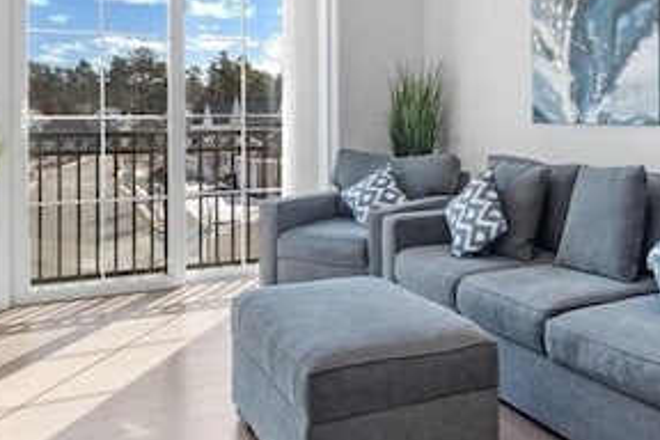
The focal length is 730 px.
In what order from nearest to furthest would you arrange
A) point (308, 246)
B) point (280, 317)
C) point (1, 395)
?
point (280, 317) < point (1, 395) < point (308, 246)

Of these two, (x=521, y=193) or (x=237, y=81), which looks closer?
(x=521, y=193)

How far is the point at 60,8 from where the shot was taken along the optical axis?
15.2 ft

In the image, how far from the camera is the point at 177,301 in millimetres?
4810

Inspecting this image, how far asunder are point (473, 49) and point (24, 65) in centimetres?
281

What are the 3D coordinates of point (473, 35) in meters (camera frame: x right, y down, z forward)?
(0.97, -1.24, 4.73)

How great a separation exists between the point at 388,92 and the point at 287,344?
130 inches

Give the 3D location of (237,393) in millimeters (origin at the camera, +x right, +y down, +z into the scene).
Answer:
(-328, 627, 2898)

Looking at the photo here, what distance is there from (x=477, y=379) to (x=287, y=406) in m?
0.58

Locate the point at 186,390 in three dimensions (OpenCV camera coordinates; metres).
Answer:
(-0.58, 0.70, 3.32)

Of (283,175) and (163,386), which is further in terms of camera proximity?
(283,175)

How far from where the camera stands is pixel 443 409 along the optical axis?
89.1 inches

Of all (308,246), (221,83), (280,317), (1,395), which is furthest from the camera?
(221,83)

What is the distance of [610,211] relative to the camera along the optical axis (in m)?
2.89

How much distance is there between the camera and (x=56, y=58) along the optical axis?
4.70 m

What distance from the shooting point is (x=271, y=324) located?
248 cm

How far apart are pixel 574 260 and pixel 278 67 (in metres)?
2.89

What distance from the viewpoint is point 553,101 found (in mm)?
3934

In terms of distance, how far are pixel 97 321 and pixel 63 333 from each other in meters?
0.23

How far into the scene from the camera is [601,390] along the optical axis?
2.34 m

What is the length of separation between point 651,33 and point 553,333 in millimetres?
1616

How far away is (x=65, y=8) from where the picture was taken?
15.3ft

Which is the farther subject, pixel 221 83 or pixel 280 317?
pixel 221 83
